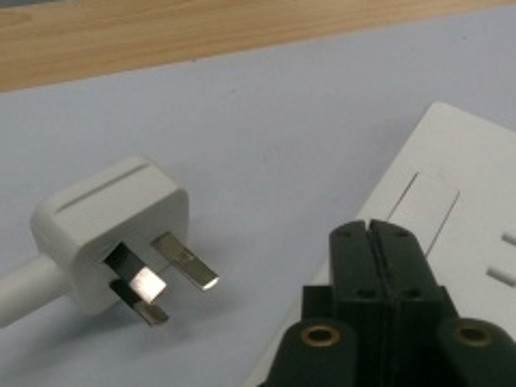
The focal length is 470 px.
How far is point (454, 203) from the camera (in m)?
0.133
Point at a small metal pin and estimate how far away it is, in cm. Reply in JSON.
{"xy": [181, 259], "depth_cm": 12.8}
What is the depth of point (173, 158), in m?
0.170
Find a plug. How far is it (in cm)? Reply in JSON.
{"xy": [110, 224], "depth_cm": 11.1}
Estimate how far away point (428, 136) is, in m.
0.148
